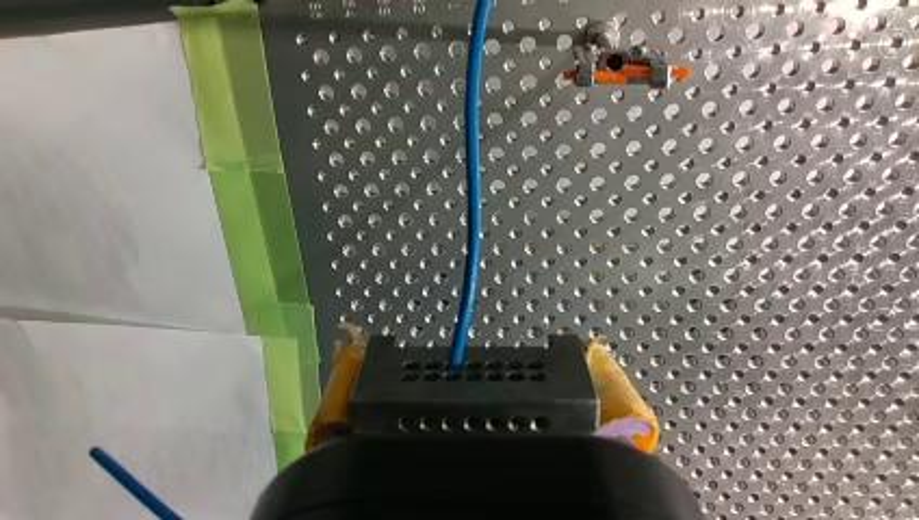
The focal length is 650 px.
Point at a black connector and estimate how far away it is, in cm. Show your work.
Pixel: (488, 408)
Edges: (356, 384), (592, 384)
Apparent span = 592 - 356 = 236 px
Actual span ≈ 4.3 cm
Depth = focal length * actual span / apparent span = 650 * 4.3 / 236 = 11.8 cm
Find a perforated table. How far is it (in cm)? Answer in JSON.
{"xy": [672, 250], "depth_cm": 39.9}
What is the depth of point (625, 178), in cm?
38.6
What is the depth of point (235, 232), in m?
0.434
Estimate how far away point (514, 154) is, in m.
0.389
